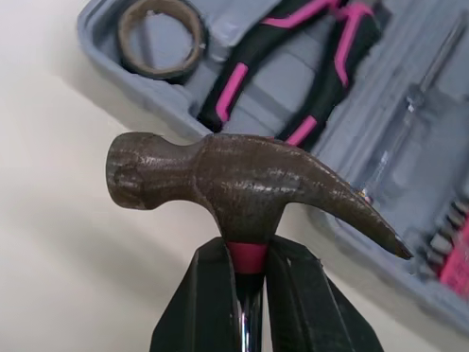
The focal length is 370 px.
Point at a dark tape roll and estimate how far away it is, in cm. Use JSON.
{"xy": [164, 3], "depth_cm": 16.7}
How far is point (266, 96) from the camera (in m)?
0.173
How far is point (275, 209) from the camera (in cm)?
8.9
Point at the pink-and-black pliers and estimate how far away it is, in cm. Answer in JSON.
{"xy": [304, 4], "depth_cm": 17.6}
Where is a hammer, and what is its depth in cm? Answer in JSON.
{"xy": [244, 178], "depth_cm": 8.7}
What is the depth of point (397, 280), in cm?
16.4
